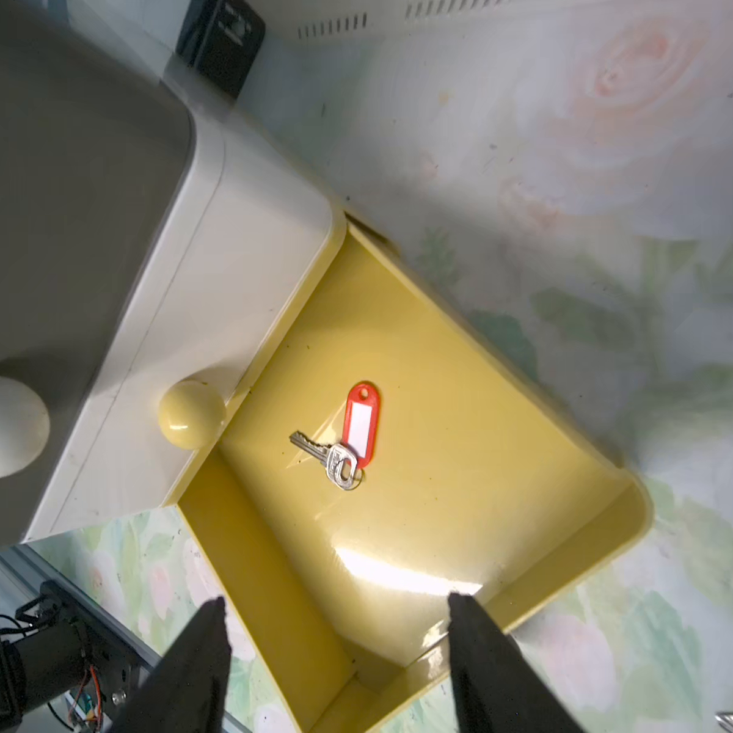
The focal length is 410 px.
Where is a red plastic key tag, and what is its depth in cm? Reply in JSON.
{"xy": [360, 429], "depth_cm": 25.4}
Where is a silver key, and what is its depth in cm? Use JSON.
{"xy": [339, 459], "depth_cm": 26.1}
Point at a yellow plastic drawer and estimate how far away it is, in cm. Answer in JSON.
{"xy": [490, 507], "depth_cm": 21.3}
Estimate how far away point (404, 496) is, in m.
0.239
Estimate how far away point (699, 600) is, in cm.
16.8
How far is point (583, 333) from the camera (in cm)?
19.2
